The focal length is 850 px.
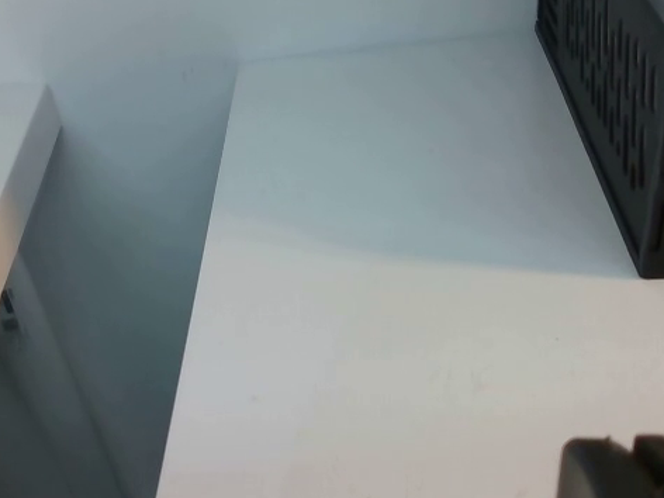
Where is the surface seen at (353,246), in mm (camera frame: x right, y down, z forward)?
(11, -1, 419)

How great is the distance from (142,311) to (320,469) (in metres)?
0.440

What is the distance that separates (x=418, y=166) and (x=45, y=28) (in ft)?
0.926

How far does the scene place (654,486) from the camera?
95mm

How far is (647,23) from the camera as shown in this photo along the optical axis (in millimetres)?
359

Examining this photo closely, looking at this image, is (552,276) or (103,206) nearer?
(552,276)

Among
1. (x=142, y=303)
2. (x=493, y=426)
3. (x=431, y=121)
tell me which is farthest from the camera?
(x=142, y=303)

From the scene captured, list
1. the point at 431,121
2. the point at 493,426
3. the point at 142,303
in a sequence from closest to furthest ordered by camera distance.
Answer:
the point at 493,426, the point at 431,121, the point at 142,303

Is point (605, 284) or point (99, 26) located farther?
point (99, 26)

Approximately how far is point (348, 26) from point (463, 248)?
0.233 metres

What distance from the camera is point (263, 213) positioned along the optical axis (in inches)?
17.72

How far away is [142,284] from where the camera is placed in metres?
0.707

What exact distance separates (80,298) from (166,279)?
0.257ft

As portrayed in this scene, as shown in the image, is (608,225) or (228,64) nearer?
(608,225)

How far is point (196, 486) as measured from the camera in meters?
0.312

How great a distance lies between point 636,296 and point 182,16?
352 millimetres

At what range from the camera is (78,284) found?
0.706 m

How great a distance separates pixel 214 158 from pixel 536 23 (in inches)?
9.59

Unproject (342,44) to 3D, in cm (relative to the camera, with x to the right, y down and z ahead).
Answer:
(0.7, -13.9, 58.7)

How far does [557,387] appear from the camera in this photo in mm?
334

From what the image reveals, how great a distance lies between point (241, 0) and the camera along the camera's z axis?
0.567 m

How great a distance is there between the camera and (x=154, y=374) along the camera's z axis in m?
0.769

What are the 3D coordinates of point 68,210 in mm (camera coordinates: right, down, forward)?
(-207, -31, 661)
